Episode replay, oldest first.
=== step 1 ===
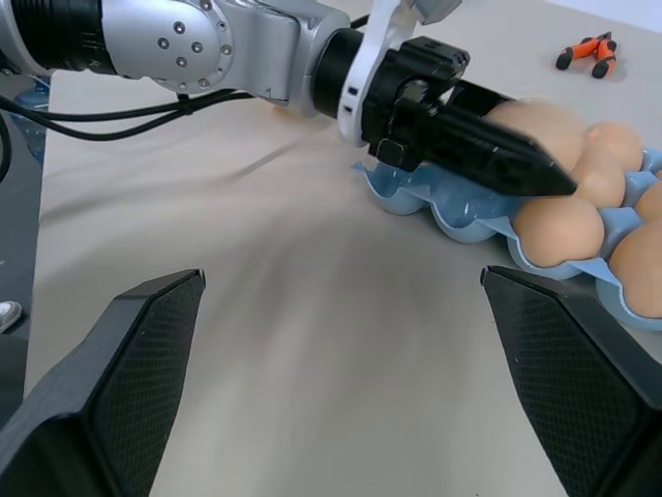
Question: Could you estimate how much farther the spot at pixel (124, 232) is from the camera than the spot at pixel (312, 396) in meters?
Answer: 0.080 m.

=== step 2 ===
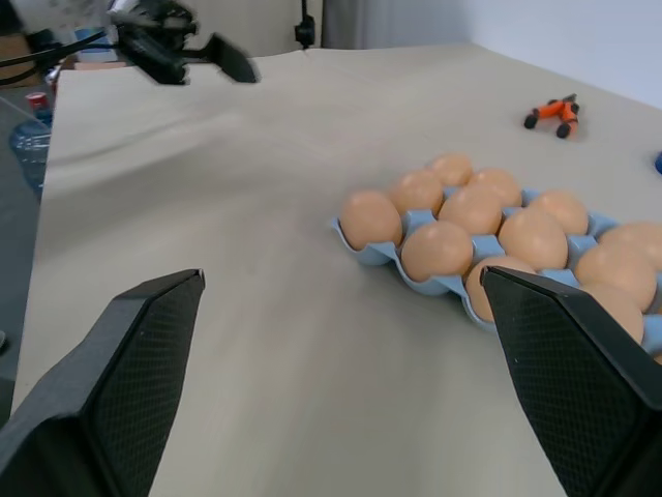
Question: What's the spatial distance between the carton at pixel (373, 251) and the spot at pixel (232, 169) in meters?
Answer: 0.190 m.

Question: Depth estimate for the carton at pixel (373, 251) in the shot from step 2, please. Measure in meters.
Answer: 0.274 m.

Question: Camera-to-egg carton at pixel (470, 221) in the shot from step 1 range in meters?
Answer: 0.234 m.

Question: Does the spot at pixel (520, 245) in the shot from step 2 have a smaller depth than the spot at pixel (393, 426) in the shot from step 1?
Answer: No.

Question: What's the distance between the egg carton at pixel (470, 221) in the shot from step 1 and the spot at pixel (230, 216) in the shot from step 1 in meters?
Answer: 0.149 m.

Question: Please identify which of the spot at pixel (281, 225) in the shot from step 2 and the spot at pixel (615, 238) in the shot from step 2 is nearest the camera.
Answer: The spot at pixel (615, 238) in the shot from step 2.

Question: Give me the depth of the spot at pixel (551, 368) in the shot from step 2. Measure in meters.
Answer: 0.074 m.

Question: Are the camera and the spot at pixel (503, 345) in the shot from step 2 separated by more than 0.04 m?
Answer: Yes.

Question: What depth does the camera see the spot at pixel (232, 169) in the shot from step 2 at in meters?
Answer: 0.397 m.

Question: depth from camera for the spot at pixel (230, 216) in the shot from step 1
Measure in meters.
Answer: 0.268 m.

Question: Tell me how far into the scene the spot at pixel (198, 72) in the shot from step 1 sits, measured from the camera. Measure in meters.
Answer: 0.212 m.

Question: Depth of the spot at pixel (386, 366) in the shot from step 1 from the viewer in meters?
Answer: 0.188 m.

